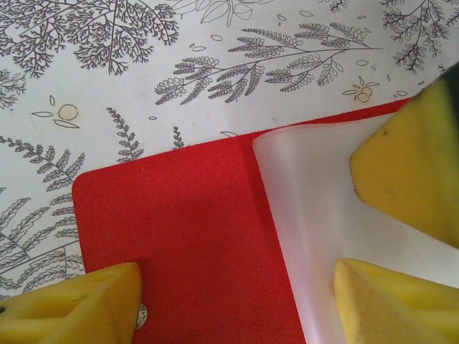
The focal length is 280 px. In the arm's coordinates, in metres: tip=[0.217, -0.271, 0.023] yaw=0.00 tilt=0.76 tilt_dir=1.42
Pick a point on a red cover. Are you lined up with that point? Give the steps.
Red cover: pixel (183, 213)
Spot straight below the gripper: (234, 273)
Gap right in the image ≈ -0.019 m
Gap up in the image ≈ 0.022 m
Image right, in the arm's axes = (cos(yaw), sin(yaw)) = (cos(0.00), sin(0.00)) = (1.000, 0.000)
Image up, in the arm's axes = (-sin(yaw), cos(yaw)) = (0.000, 1.000)
Move = gap right × image right + gap up × image up = -0.019 × (1.000, 0.000) + 0.022 × (0.000, 1.000) = (-0.019, 0.022) m
Goal = tip + move = (0.217, -0.271) + (-0.019, 0.022) = (0.198, -0.249) m
Distance to move = √((-0.019)² + 0.022²) = 0.029 m
Lined up (within 0.02 m)? 0.029 ≥ 0.02, so no
